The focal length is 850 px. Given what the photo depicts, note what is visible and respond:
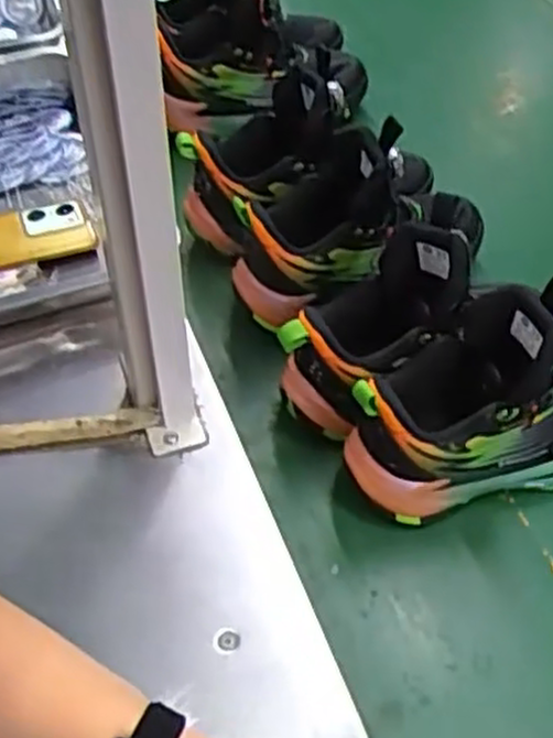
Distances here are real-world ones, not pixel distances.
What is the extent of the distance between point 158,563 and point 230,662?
85 millimetres

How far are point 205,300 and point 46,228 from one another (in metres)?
0.150

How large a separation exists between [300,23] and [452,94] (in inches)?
7.98

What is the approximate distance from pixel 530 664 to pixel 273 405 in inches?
10.48

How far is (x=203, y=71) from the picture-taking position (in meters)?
0.832

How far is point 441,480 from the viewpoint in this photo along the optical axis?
0.579 meters

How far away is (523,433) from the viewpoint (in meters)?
0.588

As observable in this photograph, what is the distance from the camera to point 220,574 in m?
0.555

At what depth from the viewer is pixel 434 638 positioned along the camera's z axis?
0.554 metres

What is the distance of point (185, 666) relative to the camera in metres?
0.511

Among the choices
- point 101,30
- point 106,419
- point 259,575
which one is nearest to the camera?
point 101,30

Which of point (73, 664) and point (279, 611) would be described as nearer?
point (73, 664)

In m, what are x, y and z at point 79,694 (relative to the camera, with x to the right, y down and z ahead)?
(-0.098, 0.162, 0.424)

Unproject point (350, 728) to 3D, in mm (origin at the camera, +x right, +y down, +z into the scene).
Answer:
(43, 208, 487)

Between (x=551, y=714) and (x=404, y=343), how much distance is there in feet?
0.849

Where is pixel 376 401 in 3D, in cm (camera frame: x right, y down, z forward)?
(6.4, 2.1, 53.7)

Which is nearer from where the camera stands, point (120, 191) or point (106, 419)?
point (120, 191)

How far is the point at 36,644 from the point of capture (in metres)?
0.434

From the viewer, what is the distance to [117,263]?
543 mm

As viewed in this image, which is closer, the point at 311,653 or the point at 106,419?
the point at 311,653

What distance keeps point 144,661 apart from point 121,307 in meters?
0.227

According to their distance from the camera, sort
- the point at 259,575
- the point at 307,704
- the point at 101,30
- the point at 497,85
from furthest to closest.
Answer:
the point at 497,85 > the point at 259,575 > the point at 307,704 > the point at 101,30

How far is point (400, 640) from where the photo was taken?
0.553m
